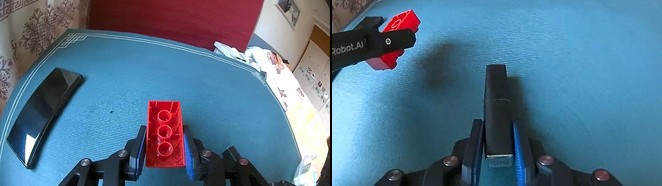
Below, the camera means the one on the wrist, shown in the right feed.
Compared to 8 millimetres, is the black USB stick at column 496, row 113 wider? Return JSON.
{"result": true}
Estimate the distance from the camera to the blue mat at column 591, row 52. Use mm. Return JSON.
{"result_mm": 172}
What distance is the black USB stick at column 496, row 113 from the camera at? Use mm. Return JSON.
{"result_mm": 117}
